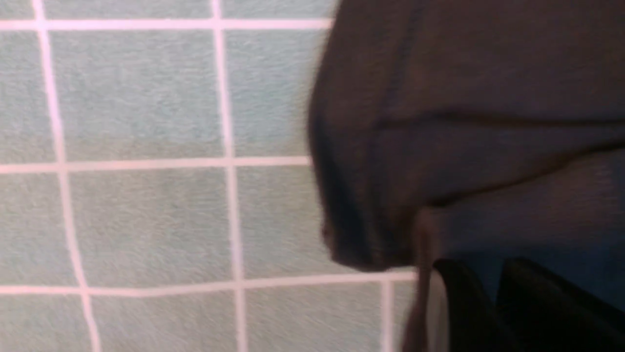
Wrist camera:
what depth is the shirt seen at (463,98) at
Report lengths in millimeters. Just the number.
125
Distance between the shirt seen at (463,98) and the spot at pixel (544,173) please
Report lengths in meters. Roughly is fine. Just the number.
0.03
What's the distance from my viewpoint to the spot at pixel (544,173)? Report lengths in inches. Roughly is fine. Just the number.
5
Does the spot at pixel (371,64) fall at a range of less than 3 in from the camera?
Nope
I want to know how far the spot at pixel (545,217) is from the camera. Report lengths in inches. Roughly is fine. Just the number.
5
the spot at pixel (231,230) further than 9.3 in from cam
Nope
